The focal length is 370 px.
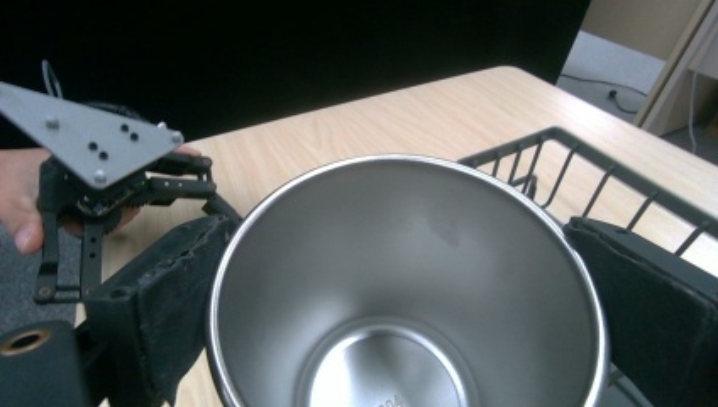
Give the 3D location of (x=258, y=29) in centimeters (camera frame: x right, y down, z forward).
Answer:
(-22.3, -38.5, 81.5)

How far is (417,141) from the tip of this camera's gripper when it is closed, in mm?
329

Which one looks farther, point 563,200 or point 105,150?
point 563,200

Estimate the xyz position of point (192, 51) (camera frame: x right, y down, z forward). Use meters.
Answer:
(-0.357, -0.326, 0.788)

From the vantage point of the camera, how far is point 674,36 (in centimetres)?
133.5

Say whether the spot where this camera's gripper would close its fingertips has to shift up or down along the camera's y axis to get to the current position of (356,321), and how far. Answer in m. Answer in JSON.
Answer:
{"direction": "down", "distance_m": 0.027}

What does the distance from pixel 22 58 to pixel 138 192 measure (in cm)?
67.7

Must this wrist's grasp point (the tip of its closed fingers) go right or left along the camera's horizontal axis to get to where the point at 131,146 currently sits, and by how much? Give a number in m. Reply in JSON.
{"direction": "left", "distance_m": 0.143}

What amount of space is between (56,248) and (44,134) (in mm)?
71

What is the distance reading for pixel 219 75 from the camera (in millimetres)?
847

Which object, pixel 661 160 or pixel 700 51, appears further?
pixel 700 51

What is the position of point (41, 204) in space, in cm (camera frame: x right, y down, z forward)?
(-19.2, 0.1, 22.1)

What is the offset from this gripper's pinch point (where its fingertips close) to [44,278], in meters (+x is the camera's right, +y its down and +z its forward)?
(-0.191, 0.037, 0.099)

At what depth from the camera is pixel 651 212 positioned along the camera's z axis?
13.41 inches

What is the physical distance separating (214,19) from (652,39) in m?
1.578

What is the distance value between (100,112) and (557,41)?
1459mm

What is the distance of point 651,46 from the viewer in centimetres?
141.2

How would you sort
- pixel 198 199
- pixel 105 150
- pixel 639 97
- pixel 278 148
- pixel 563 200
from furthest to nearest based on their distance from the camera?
1. pixel 639 97
2. pixel 278 148
3. pixel 563 200
4. pixel 198 199
5. pixel 105 150

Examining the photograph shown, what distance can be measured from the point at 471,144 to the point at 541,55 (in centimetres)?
111.5

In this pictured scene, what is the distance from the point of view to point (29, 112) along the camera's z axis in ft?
0.613

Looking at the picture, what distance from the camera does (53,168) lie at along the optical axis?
8.95 inches

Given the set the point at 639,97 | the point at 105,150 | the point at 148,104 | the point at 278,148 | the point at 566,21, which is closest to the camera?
the point at 105,150

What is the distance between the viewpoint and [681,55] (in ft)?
4.343

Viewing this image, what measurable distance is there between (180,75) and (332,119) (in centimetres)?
53.2

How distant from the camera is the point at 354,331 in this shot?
0.344 feet

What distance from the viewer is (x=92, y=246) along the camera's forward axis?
233 mm

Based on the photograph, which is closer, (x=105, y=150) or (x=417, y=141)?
(x=105, y=150)
